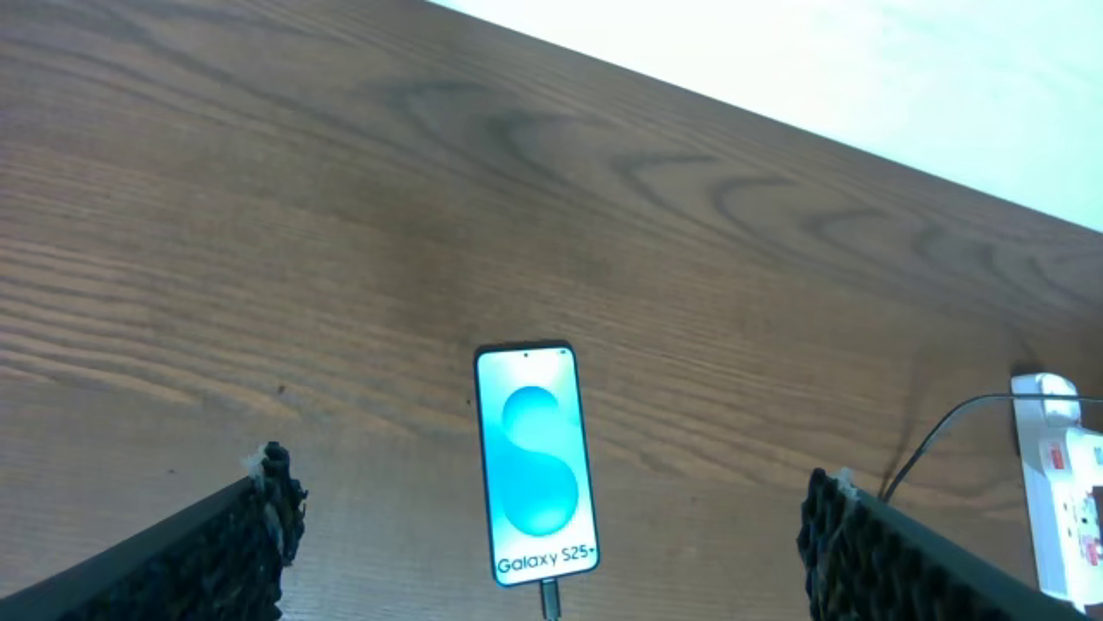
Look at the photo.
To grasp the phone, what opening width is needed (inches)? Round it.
~3 in

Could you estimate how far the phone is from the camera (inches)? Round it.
~15 in

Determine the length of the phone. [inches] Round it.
~6 in

